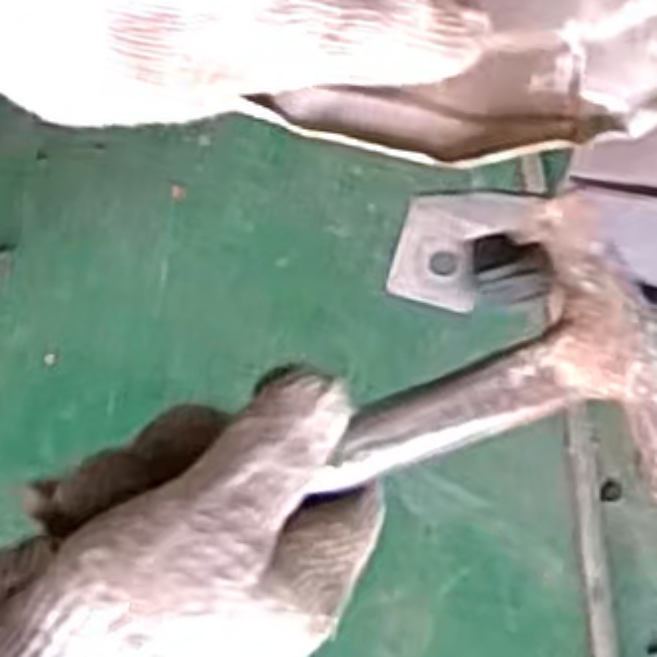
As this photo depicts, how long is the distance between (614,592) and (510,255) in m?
0.200

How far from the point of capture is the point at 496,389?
0.413 metres

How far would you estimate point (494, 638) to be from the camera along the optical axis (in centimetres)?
59.5

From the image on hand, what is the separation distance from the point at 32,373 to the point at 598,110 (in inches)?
13.02

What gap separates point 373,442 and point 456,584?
0.208 metres

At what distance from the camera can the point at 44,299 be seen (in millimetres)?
627

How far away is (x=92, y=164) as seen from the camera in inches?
25.30

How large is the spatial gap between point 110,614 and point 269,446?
0.064 metres

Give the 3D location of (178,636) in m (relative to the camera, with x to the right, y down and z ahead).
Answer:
(-0.040, 0.081, 0.360)

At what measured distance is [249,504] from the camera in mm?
372

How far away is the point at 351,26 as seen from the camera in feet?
1.117

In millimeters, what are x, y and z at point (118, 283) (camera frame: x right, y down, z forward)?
(-99, -21, 634)

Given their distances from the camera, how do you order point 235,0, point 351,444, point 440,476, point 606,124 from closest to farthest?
point 235,0, point 606,124, point 351,444, point 440,476

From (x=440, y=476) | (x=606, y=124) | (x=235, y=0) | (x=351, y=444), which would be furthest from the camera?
(x=440, y=476)

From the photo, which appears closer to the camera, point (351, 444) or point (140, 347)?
point (351, 444)

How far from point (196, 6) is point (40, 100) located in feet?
0.184

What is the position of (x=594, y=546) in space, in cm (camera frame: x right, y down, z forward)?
(11.5, 9.5, 60.7)

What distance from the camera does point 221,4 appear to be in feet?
1.077

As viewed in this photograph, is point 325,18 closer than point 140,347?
Yes

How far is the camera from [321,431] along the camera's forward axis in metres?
0.394

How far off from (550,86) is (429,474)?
268 mm

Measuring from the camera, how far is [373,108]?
0.370 meters

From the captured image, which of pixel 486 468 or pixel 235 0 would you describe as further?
pixel 486 468
